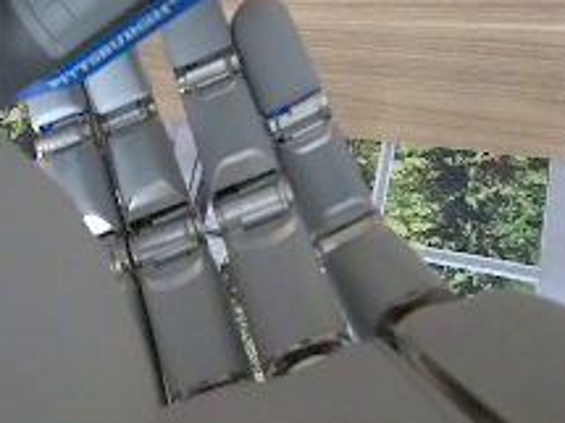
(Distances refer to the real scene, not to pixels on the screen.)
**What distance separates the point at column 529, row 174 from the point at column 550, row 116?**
7.0 centimetres.

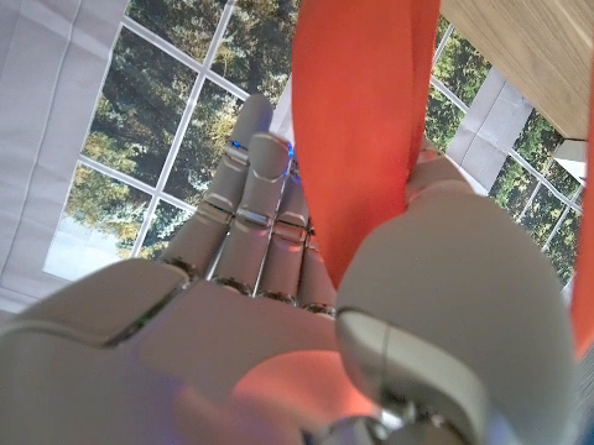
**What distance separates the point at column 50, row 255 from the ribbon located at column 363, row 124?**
59.9 centimetres.

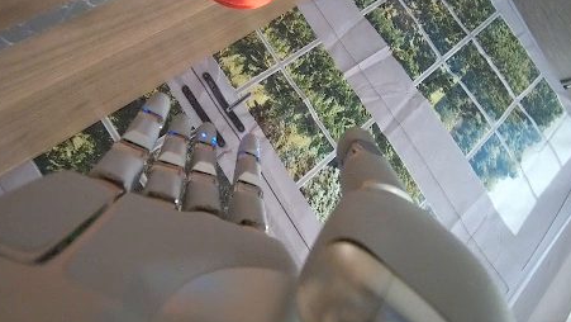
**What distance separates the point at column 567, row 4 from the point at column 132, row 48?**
203.8 centimetres.

